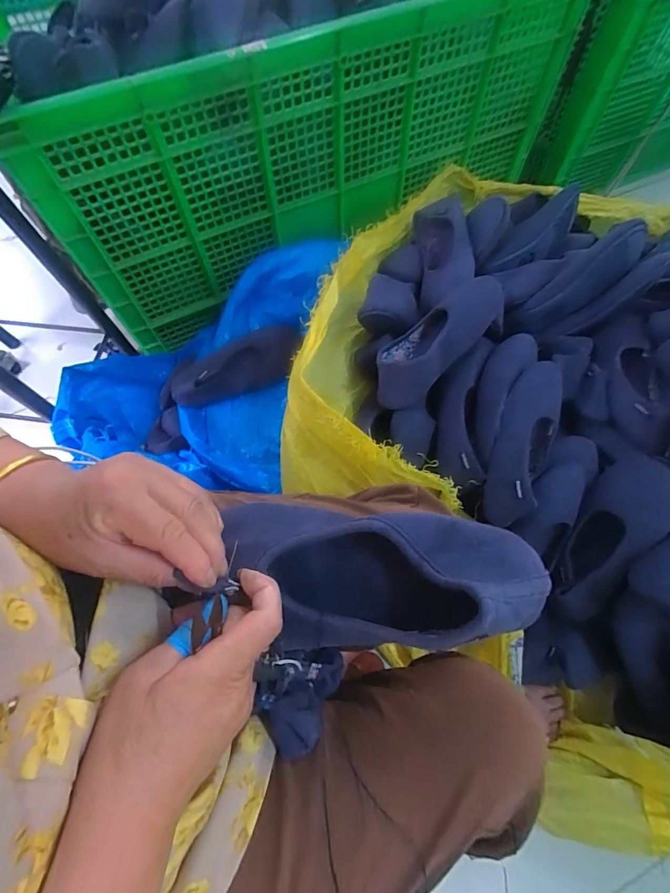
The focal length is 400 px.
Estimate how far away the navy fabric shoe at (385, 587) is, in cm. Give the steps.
Opposite edges: (230, 576), (549, 576)
True span across the line of sight ≈ 20.5 cm
Span in pixels = 549 - 230 = 319 px
Depth = focal length × true span / span in pixels = 400 × 20.5 / 319 = 25.7 cm
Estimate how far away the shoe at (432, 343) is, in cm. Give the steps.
Opposite edges: (377, 395), (503, 293)
True span across the line of sight ≈ 25.5 cm
Span in pixels = √((503 - 377)² + (395 - 293)²) = 162 px
Depth = focal length × true span / span in pixels = 400 × 25.5 / 162 = 63.0 cm
